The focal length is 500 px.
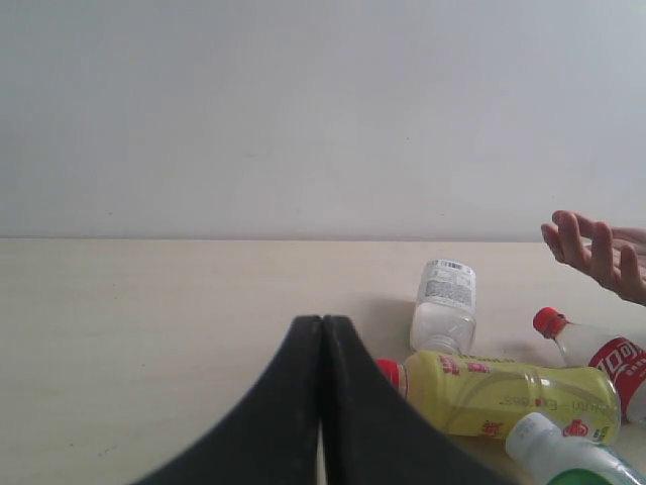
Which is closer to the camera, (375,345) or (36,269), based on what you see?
(375,345)

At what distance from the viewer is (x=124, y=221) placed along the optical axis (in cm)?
67.7

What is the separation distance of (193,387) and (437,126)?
50.6cm

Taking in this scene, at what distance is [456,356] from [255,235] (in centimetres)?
40.2

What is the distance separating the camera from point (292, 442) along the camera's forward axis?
0.07 metres

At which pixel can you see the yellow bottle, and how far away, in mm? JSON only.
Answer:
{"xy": [506, 393], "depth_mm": 387}

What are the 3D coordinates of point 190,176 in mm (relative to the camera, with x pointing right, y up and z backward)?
(-177, 59, -673)

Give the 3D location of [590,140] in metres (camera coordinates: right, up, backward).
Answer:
(0.442, 0.130, -0.823)

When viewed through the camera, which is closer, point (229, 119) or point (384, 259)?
point (229, 119)

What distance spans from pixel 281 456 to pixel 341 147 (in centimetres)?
66.4

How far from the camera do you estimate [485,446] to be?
0.41m

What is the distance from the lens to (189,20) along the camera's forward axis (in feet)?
1.94

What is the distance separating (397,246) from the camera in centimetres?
77.2

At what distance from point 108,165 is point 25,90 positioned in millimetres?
121

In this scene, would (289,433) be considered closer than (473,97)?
Yes

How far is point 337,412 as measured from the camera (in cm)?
7.9

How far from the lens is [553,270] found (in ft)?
2.52

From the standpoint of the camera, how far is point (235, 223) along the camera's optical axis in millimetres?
721
